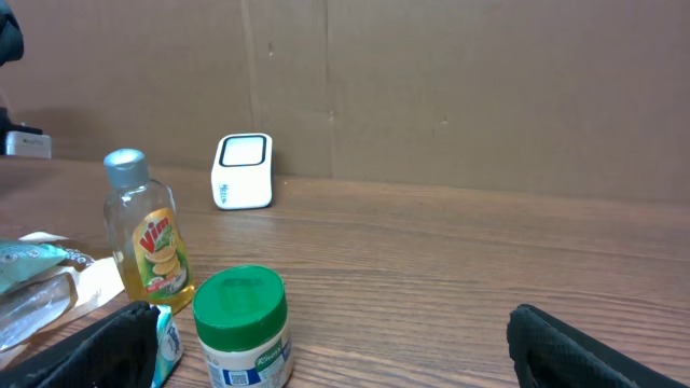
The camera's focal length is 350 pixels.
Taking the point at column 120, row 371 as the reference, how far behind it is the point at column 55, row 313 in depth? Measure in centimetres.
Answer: Just about 25.1 centimetres.
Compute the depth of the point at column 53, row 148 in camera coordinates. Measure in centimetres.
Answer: Looks like 81.0 centimetres.
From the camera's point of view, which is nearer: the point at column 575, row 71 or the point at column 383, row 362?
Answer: The point at column 383, row 362, I think.
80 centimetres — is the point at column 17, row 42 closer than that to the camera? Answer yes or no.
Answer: Yes.
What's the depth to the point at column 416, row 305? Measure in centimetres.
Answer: Depth: 35.5 centimetres.
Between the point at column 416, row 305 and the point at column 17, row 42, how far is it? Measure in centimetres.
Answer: Just about 43.7 centimetres.
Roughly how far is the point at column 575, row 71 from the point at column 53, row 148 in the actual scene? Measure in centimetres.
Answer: Approximately 105.9 centimetres.
